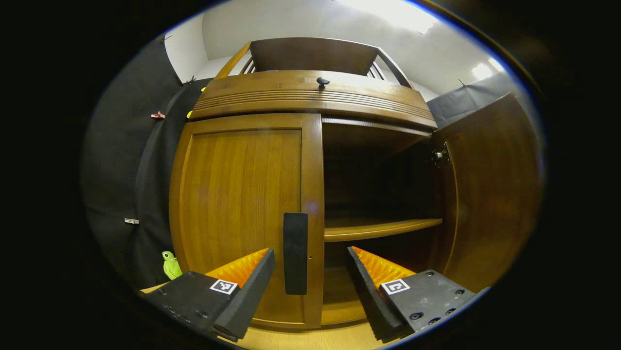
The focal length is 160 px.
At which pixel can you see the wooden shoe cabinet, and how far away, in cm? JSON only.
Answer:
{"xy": [311, 97], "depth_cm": 25.5}

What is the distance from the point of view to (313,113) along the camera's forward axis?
0.812ft

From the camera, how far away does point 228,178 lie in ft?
0.717

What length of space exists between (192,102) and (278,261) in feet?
3.452

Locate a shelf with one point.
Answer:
(384, 227)

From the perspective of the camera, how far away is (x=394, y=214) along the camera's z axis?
45.4 centimetres

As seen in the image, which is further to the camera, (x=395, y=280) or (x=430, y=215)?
(x=430, y=215)

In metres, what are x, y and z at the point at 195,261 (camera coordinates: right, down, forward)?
(-0.204, 0.172, 0.182)

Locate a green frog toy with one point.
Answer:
[169,265]

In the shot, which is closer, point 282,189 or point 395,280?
point 395,280

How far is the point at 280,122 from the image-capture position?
0.786 feet

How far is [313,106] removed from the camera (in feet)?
0.818

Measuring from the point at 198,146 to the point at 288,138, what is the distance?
167 mm

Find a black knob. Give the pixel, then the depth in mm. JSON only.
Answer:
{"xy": [323, 81], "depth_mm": 249}

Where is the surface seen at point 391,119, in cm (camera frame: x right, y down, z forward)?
(16.5, -13.1, 26.0)

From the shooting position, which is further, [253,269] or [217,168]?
[217,168]

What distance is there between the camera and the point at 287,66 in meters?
0.592

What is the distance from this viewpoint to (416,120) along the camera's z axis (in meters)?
0.257

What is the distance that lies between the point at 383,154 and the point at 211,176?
0.474 metres

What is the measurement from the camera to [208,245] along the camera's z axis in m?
0.194

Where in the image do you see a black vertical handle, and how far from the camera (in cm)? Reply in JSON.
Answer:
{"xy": [295, 252], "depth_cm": 17.6}

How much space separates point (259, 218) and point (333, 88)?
0.995ft
